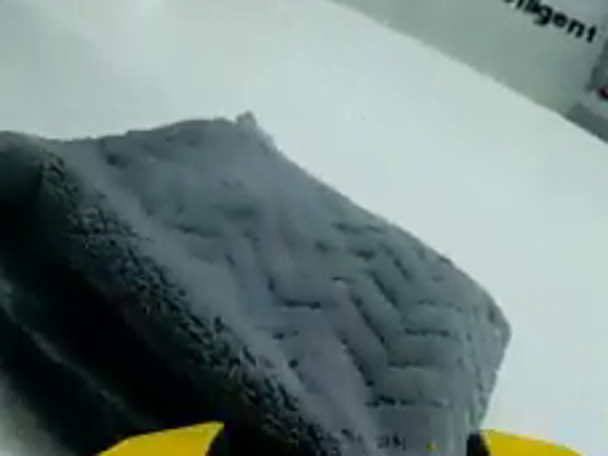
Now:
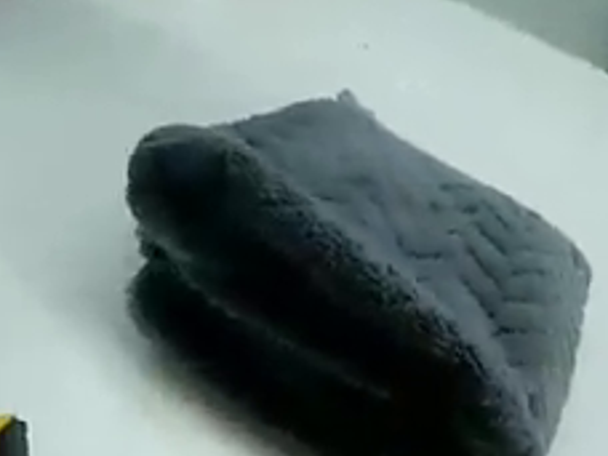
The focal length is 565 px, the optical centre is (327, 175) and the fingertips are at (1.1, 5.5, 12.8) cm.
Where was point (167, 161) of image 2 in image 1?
out of view
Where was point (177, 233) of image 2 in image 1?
out of view
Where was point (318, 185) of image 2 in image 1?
[185, 213]
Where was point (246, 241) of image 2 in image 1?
[61, 272]
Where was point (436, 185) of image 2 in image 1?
[330, 222]
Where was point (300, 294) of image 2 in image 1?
[119, 342]
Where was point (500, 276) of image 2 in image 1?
[389, 334]
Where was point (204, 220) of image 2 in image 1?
[21, 244]
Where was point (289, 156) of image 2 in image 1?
[158, 178]
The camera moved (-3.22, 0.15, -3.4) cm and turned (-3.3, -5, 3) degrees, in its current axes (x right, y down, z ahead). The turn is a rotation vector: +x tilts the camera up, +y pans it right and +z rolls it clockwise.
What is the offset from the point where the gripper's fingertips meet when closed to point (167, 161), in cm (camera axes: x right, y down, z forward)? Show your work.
Same point in image 1: out of view, so can't triangulate
Depth ≈ 18.3 cm
Right of the camera ≈ -5.4 cm
Down from the camera ≈ -0.5 cm
From the fingertips = (right, down, depth) − fingertips = (-5.4, -0.5, 18.3) − (1.1, 5.5, 12.8) = (-6.5, -6.0, 5.5) cm
Is that point where the fingertips would close? no
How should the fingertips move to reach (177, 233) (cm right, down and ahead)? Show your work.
Same point in image 1: out of view, so can't triangulate
Depth ≈ 18.9 cm
Right of the camera ≈ -5.2 cm
Down from the camera ≈ 2.0 cm
From the fingertips = (right, down, depth) − fingertips = (-5.2, 2.0, 18.9) − (1.1, 5.5, 12.8) = (-6.3, -3.5, 6.1) cm
Is that point where the fingertips would close? no
